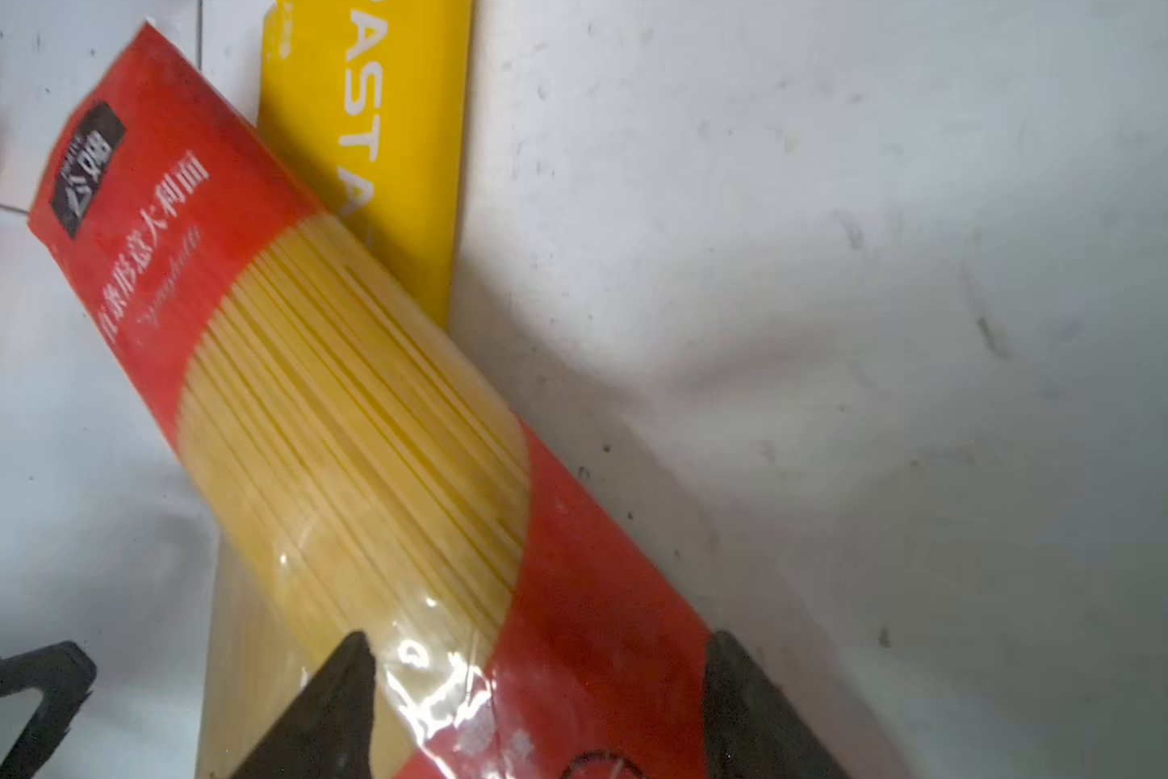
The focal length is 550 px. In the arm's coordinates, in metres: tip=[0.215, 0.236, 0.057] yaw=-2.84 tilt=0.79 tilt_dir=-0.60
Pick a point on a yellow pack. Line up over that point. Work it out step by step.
Yellow pack: pixel (367, 31)
Going straight down, the gripper lands at: (581, 625)
Error right in the picture ≈ -0.070 m
Error up in the picture ≈ 0.149 m
Picture right, in the arm's axes = (cos(yaw), sin(yaw)) = (cos(-2.84), sin(-2.84)) = (-0.955, -0.297)
Picture up, in the arm's axes = (-sin(yaw), cos(yaw)) = (0.297, -0.955)
Move = error right × picture right + error up × picture up = -0.070 × (-0.955, -0.297) + 0.149 × (0.297, -0.955) = (0.111, -0.122) m
New position = tip + move = (0.215, 0.236) + (0.111, -0.122) = (0.326, 0.114) m
Length of the move = √(0.111² + (-0.122)²) = 0.165 m
Lined up before the move (within 0.02 m)? 0.165 ≥ 0.02, so no
